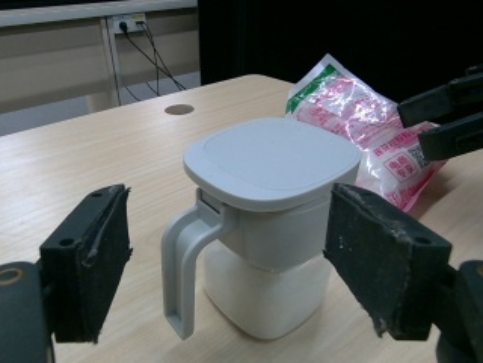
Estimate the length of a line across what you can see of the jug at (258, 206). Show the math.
Real size ~ 13.2 cm
Endpoints: (229, 319), (282, 118)
Apparent size = sqrt((282 - 229)**2 + (319 - 118)**2) = 208 px
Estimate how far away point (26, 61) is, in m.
1.38
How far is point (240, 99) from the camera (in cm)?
59.1
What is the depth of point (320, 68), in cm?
42.5
